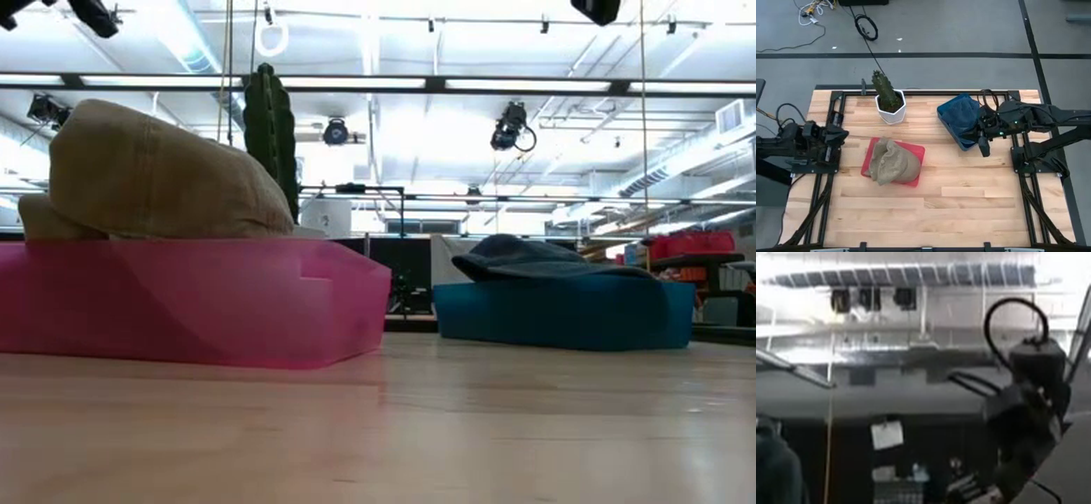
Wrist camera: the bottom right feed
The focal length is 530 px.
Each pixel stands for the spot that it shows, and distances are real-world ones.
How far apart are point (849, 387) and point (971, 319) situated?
154.0cm

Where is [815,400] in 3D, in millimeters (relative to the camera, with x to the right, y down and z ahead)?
(-1060, 220, 5912)

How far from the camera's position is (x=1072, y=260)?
13.366ft

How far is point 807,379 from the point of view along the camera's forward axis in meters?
5.994

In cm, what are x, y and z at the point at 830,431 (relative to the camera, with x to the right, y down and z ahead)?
(-89.4, 53.1, 578.4)

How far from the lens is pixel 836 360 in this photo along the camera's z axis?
19.039ft

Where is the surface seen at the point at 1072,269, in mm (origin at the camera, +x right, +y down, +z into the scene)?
(1212, -895, 4188)

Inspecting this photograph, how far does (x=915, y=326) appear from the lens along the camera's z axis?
5.325m

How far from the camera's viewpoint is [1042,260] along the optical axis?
13.540 feet

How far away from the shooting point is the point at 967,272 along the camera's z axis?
440.2cm

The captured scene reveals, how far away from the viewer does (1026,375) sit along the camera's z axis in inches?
22.35

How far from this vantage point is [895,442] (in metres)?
5.620

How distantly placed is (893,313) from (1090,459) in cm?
512.8

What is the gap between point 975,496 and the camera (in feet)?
1.772
